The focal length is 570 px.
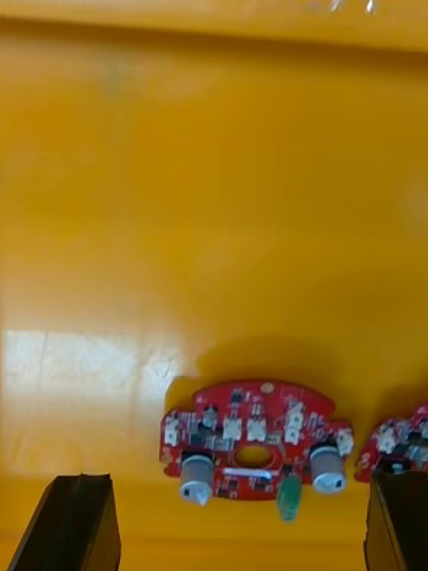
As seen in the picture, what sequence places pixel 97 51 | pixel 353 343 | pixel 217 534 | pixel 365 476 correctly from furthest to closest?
pixel 217 534
pixel 365 476
pixel 353 343
pixel 97 51

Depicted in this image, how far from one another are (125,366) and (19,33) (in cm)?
14.9

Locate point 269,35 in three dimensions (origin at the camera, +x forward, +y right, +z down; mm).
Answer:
(140, 14, -64)

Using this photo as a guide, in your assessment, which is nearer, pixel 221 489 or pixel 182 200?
pixel 182 200

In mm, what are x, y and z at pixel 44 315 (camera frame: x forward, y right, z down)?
(259, -75, 13)

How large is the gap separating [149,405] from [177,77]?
156 millimetres

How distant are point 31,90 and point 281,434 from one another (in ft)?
0.614

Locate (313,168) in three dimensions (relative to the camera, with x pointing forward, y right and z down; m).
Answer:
(0.223, 0.040, -0.047)

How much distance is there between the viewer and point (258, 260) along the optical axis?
24.3 centimetres

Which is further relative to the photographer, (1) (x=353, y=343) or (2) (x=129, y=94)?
(1) (x=353, y=343)

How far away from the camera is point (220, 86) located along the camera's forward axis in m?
0.207

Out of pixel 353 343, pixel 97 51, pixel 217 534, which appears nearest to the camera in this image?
pixel 97 51

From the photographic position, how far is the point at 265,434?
10.85 inches

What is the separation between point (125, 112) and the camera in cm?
21.3

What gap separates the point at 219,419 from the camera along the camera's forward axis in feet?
0.890

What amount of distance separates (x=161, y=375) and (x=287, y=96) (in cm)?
14.0

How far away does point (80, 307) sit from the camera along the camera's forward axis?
0.256m

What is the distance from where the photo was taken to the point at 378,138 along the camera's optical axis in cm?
21.6

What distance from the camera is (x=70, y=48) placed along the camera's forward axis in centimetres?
20.2

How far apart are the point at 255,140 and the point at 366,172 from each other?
0.047 metres

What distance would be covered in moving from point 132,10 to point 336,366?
187mm

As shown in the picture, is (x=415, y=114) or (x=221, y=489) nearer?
(x=415, y=114)

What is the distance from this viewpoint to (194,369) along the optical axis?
0.272 metres
